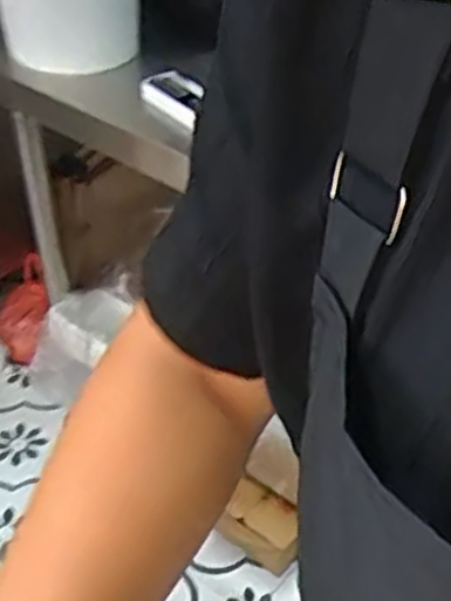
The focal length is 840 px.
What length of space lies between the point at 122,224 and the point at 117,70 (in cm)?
39.1

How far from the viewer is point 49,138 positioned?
1383 millimetres

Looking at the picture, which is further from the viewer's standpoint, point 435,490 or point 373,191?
point 373,191

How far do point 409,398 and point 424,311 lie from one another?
2.6cm

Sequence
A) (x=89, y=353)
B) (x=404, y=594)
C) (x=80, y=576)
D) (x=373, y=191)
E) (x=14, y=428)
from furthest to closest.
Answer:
(x=14, y=428) → (x=89, y=353) → (x=80, y=576) → (x=373, y=191) → (x=404, y=594)

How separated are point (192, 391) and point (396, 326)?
0.148 meters

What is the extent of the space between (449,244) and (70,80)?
1.046m

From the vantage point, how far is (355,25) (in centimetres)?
24.7

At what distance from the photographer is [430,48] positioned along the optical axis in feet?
0.745

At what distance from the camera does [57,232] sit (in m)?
1.471

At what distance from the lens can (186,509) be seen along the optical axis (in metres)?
0.376

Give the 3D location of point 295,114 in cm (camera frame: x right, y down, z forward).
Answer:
(2.3, -6.0, 27.6)

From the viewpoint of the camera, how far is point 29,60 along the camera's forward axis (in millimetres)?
1159

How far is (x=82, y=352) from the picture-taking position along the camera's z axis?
1.473 m

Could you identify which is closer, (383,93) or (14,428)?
(383,93)

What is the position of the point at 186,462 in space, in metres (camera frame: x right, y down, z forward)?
(-0.017, 0.072, 0.375)

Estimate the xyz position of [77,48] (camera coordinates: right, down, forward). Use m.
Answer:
(-0.196, -0.337, 1.170)

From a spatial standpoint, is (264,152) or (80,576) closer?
(264,152)

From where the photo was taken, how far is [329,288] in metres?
0.273

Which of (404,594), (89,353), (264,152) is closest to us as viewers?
(404,594)

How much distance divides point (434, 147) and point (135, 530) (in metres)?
0.221

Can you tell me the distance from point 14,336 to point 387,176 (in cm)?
156.6

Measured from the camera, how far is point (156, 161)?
124.8 cm
